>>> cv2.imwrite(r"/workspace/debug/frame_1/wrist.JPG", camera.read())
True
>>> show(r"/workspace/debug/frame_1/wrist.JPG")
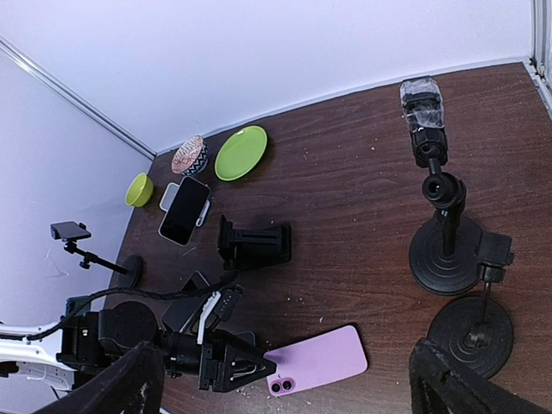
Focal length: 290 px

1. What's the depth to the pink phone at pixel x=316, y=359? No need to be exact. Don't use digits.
three hundred seventy-three millimetres
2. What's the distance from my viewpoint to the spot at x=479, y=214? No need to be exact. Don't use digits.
three hundred forty-one millimetres
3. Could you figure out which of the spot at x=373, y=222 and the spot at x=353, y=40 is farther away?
the spot at x=353, y=40
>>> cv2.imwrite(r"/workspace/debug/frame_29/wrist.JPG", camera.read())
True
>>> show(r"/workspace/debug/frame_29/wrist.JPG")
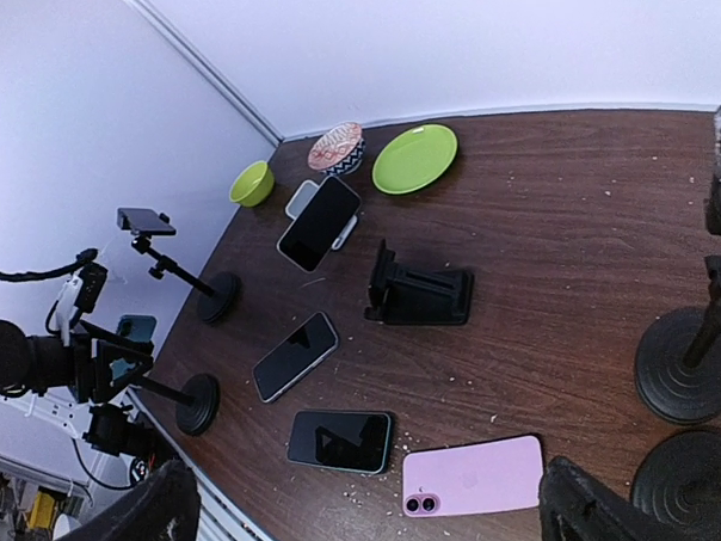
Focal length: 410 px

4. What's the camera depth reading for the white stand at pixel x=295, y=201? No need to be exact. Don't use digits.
six hundred nine millimetres
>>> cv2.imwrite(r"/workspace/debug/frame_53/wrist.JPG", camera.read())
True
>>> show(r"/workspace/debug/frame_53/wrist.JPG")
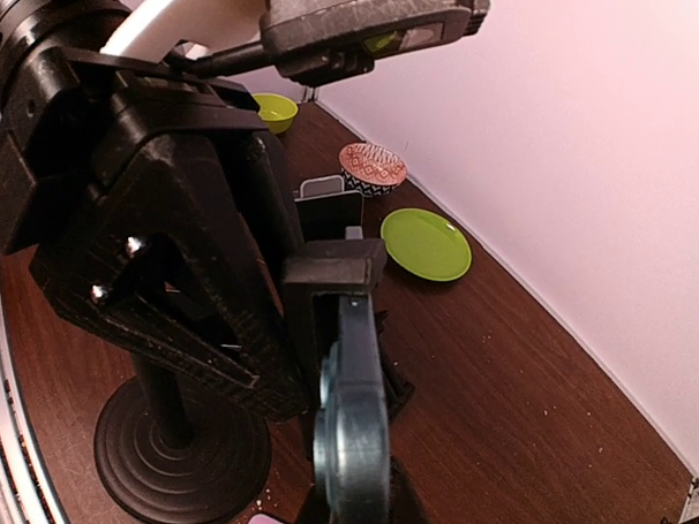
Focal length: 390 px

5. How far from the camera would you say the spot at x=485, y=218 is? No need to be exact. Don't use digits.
six hundred fifty-nine millimetres
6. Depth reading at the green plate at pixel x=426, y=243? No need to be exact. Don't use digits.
six hundred thirteen millimetres
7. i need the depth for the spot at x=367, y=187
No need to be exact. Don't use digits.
six hundred twelve millimetres
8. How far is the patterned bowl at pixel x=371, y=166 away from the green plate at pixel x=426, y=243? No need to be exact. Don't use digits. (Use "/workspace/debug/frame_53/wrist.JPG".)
one hundred seventy-eight millimetres
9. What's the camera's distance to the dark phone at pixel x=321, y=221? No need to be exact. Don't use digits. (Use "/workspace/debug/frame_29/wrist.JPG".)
six hundred seventeen millimetres
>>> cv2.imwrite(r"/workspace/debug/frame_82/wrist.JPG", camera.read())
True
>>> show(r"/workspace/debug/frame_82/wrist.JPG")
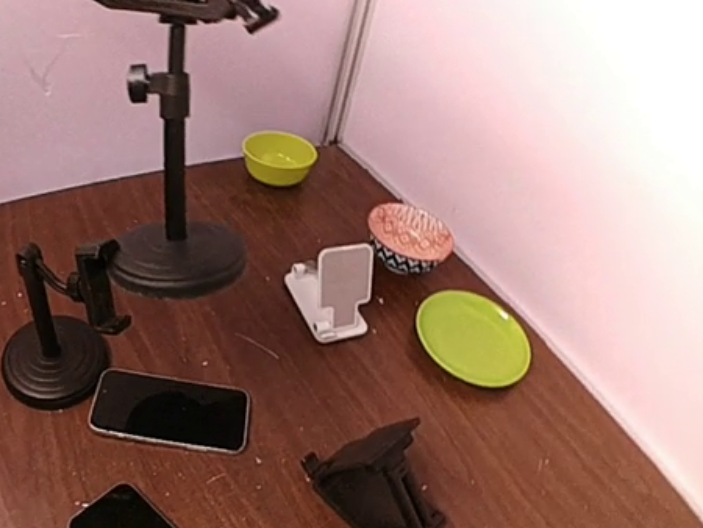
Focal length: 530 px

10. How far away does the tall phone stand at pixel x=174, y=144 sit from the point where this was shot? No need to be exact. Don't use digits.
three hundred fifty-four millimetres
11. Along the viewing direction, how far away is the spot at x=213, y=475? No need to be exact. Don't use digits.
four hundred twenty-nine millimetres
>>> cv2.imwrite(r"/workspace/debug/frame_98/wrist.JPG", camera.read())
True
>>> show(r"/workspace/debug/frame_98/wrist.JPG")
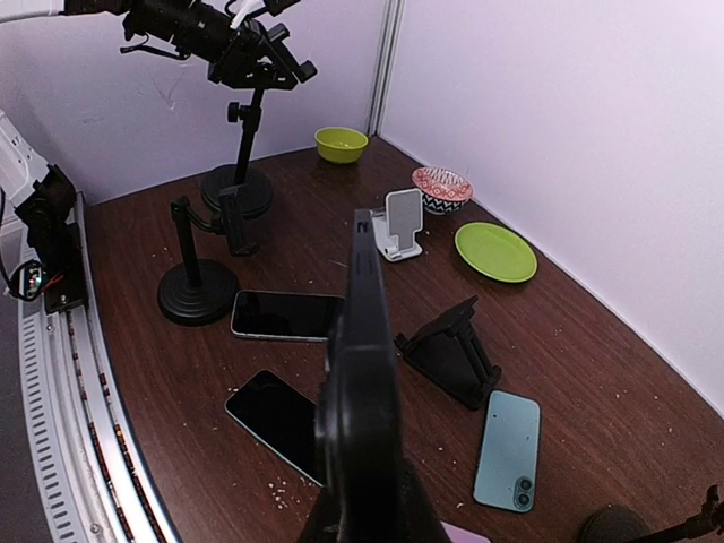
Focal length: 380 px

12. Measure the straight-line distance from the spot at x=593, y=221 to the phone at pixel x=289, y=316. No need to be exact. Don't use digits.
five hundred thirty-seven millimetres
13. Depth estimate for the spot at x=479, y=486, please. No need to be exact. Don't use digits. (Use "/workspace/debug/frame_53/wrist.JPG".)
three hundred seventy-nine millimetres
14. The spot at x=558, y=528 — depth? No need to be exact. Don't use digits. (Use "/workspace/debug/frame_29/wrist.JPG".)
seventy-eight millimetres
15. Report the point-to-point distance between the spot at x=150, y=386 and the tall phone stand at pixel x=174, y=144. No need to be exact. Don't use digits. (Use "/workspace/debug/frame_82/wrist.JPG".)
two hundred forty-three millimetres
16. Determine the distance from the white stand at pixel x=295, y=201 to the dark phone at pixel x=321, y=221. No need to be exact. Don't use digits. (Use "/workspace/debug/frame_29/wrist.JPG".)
fifty-one millimetres
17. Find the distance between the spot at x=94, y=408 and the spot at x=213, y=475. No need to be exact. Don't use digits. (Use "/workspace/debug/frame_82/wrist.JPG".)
one hundred twenty-seven millimetres
